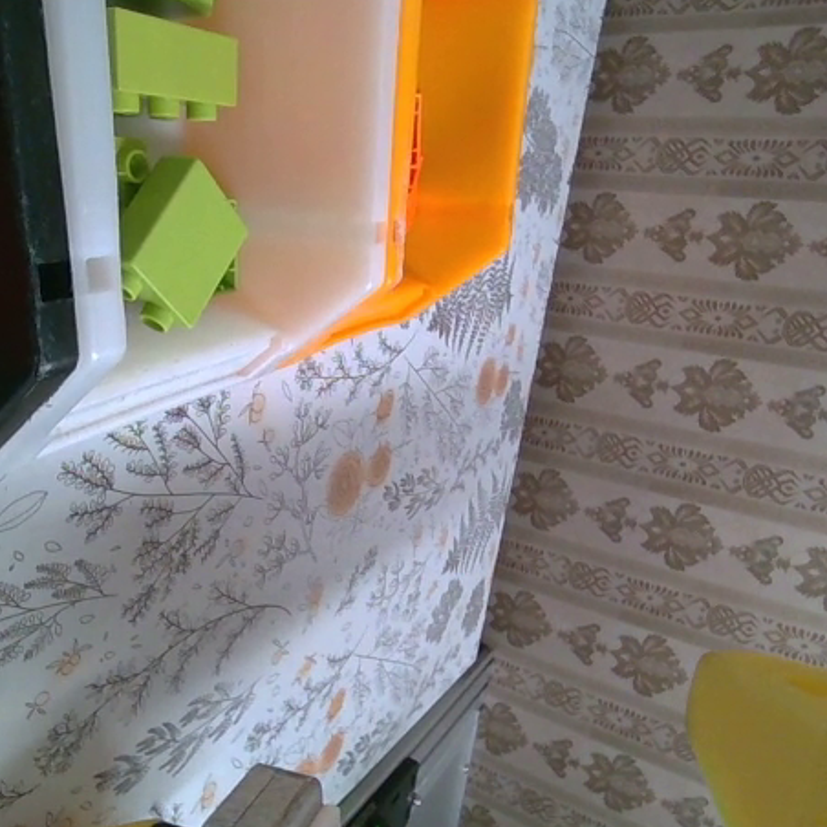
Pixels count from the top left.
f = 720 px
The sideways and vertical offset from the gripper's axis to the orange bin at 465,152 is 5.9 cm to the right and 4.4 cm up.
Relative to where the gripper currently aims, the black bin at 26,209 lies 5.3 cm to the left and 5.3 cm up.
The gripper's remaining advance to be level with the black bin at 26,209 is 5.5 cm.
The gap from the gripper tips to the white bin at 300,189 is around 17.4 cm.
The orange bin at 465,152 lies ahead of the gripper tips, along the gripper axis, by 26.5 cm.
